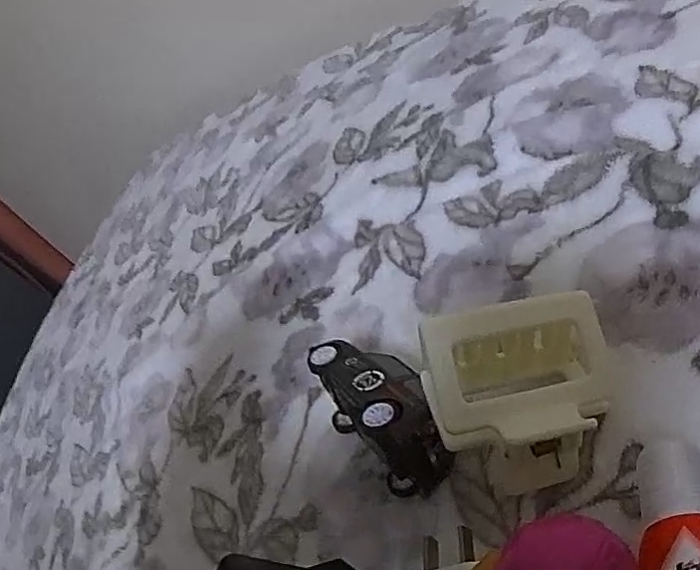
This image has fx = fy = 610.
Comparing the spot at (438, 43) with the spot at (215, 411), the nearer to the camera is the spot at (215, 411).
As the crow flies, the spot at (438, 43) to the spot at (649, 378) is 33.2 centimeters.
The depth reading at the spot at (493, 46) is 36.7 centimeters.
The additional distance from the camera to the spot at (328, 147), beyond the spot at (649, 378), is 25.4 centimeters.
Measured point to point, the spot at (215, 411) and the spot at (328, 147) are 19.5 centimeters apart.
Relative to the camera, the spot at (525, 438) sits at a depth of 15.0 centimeters.
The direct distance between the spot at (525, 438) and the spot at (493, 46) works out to 29.3 centimeters.
